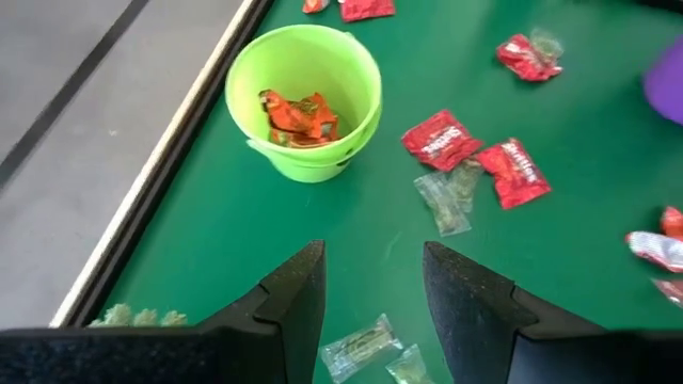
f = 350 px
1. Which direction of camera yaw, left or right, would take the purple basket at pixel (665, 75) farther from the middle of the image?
left
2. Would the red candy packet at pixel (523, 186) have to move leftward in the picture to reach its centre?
yes
